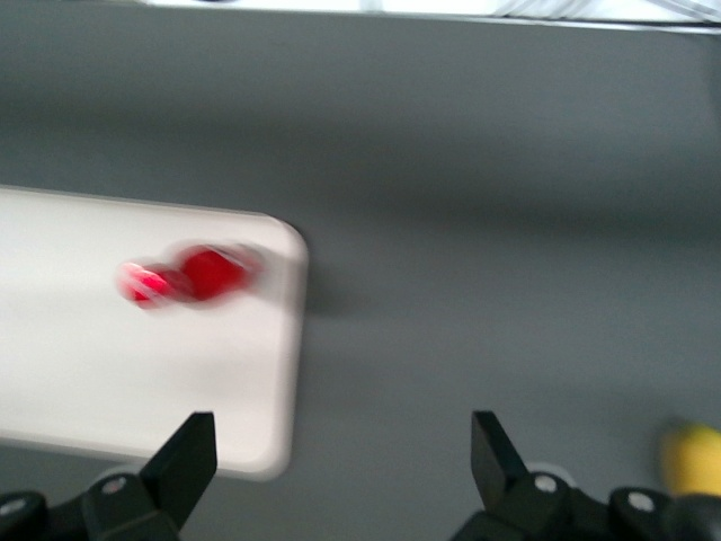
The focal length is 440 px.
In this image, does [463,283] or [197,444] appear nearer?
[197,444]

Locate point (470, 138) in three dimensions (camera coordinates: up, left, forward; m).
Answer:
(0.131, -0.103, 0.427)

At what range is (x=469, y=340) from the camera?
17.28 inches

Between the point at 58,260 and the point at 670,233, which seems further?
the point at 58,260

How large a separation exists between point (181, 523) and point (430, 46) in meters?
0.44

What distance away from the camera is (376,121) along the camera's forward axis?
430mm

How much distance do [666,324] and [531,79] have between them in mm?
277

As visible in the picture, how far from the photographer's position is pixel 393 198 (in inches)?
17.08

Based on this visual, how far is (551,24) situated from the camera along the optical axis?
41.8 cm

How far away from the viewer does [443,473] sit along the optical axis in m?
0.45

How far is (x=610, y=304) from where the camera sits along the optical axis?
1.411ft

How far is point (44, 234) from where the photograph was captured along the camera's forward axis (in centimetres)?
45.1

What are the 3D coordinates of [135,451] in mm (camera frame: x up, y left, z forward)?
(-193, 246, 461)

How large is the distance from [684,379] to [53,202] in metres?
0.67

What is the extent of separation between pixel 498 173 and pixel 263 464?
38.5 cm

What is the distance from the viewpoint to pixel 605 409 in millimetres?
436

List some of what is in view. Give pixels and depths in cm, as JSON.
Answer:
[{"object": "tray", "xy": [136, 384], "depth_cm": 45.6}]

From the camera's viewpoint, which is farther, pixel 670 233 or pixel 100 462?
pixel 100 462
